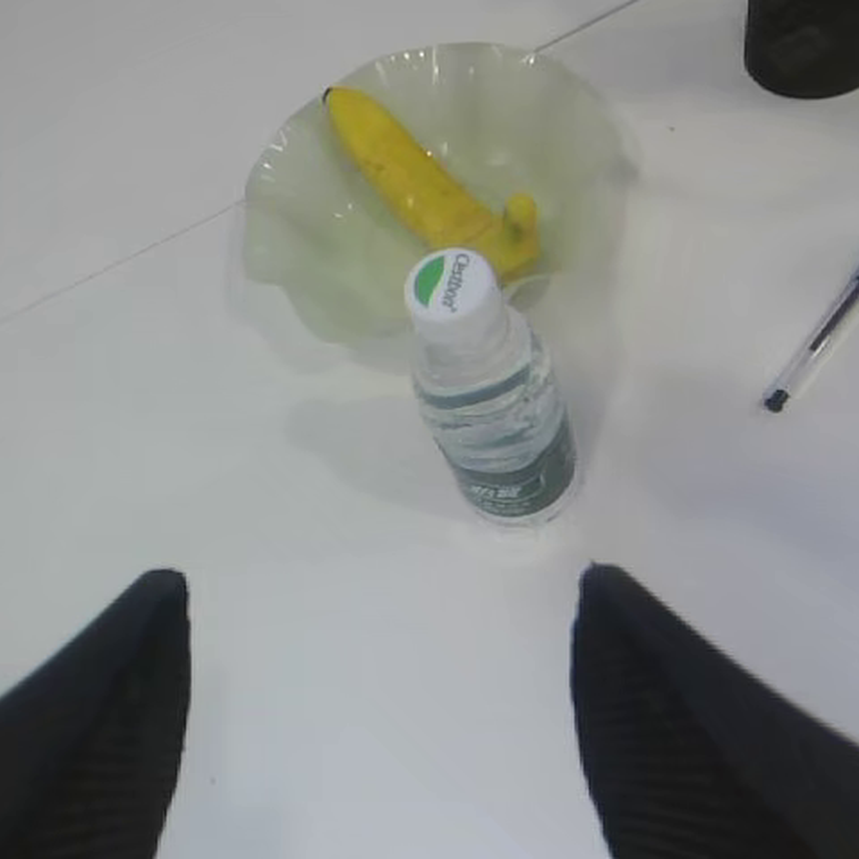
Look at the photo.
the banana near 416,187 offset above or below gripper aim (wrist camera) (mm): 5 up
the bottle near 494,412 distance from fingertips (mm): 227
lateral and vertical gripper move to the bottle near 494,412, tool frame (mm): 47 right / 54 down
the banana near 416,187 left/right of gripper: right
